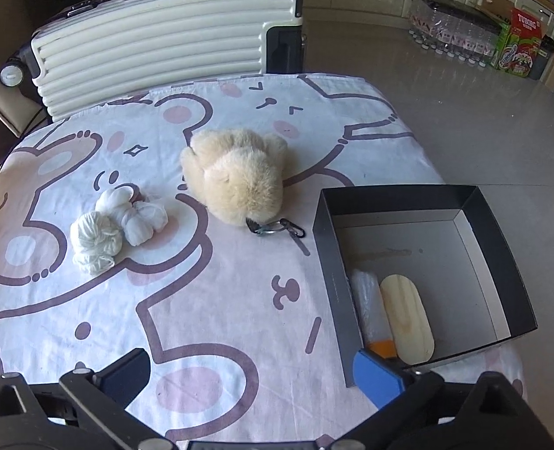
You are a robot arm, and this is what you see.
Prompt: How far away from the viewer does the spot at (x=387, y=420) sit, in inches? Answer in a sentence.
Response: From the lens, the spot at (x=387, y=420) is about 2.2 inches away.

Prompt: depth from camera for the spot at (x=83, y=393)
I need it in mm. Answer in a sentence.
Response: The distance between the lens and the spot at (x=83, y=393) is 57 millimeters.

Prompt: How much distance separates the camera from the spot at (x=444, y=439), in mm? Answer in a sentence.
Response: The spot at (x=444, y=439) appears at a camera distance of 44 millimeters.

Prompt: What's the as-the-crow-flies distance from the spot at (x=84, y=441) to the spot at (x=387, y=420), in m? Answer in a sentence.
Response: The spot at (x=84, y=441) and the spot at (x=387, y=420) are 0.078 meters apart.

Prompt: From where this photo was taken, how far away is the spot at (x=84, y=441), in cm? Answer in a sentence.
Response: From the lens, the spot at (x=84, y=441) is about 3.8 centimeters away.

